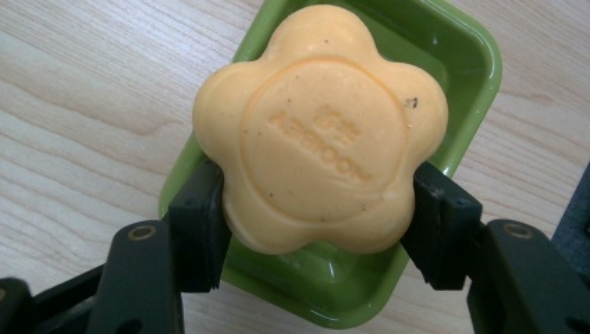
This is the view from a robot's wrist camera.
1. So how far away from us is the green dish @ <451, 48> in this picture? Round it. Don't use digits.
Thirteen centimetres
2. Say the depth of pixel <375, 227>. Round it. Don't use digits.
Eight centimetres
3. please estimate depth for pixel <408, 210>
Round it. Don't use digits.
Eight centimetres
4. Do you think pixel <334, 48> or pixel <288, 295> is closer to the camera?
Pixel <334, 48>
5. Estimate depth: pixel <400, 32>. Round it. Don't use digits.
Thirteen centimetres
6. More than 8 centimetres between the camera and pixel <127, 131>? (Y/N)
Y
